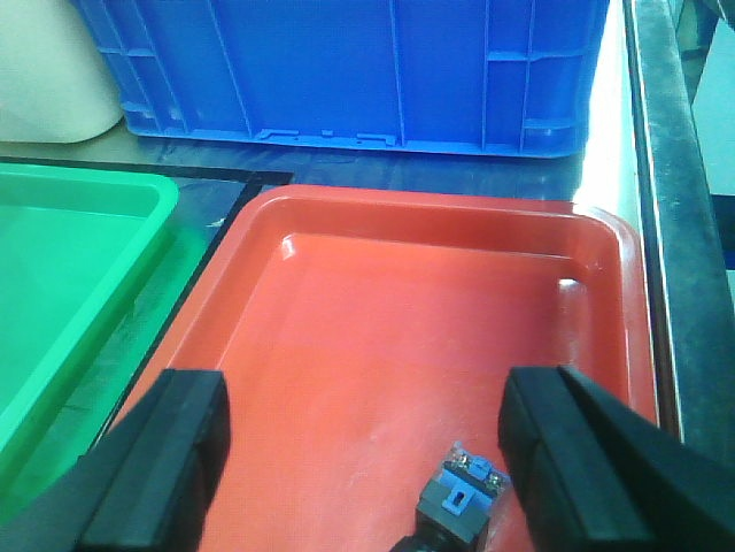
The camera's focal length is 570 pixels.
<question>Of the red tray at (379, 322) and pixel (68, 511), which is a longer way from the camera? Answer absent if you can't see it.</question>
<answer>the red tray at (379, 322)</answer>
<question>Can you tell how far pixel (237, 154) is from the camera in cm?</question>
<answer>50 centimetres</answer>
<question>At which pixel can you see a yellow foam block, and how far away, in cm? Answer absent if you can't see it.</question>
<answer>absent</answer>
